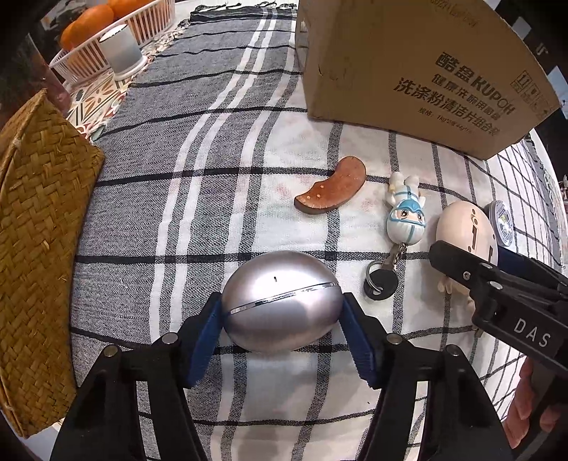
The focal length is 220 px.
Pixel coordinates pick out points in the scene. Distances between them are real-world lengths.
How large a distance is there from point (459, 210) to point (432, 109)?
8.1 cm

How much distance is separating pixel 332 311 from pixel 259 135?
0.412ft

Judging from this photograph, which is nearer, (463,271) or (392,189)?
(463,271)

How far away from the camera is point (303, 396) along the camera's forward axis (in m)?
0.112

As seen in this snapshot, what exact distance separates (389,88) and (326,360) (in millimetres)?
181

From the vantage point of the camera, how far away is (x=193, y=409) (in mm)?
104

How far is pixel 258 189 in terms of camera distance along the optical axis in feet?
0.447

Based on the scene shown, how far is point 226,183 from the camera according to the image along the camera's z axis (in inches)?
5.35

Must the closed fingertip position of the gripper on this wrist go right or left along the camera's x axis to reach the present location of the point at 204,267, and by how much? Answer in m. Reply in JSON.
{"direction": "left", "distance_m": 0.046}

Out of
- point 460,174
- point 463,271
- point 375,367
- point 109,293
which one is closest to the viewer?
point 375,367

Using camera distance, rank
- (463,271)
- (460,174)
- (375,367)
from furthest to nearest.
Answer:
(460,174) → (463,271) → (375,367)

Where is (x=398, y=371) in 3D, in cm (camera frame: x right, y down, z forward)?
(3.8, 4.3, 5.4)

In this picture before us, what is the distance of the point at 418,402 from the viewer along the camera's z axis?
11.2 centimetres

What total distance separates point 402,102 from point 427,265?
0.121 m

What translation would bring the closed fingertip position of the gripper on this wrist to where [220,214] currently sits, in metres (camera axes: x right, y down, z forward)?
(-0.038, -0.052, 0.001)

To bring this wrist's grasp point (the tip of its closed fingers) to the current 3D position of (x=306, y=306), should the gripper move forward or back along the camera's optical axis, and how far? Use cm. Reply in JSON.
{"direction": "back", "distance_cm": 3.3}

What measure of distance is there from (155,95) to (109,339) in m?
0.217

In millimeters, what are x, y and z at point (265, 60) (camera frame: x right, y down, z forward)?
(-17, -186, 166)

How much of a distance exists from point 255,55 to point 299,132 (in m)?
0.124

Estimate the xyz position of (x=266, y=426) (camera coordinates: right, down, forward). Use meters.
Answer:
(-0.010, 0.122, 0.106)

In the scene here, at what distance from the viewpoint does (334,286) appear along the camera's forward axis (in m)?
0.105

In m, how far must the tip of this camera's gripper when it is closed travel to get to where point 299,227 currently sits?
0.044

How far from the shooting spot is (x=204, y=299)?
12.1 centimetres

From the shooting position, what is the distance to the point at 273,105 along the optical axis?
0.498 ft

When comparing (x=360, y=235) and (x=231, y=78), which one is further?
(x=231, y=78)

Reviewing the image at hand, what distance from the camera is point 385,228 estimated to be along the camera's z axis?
0.138 metres

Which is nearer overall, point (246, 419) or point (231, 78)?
point (246, 419)
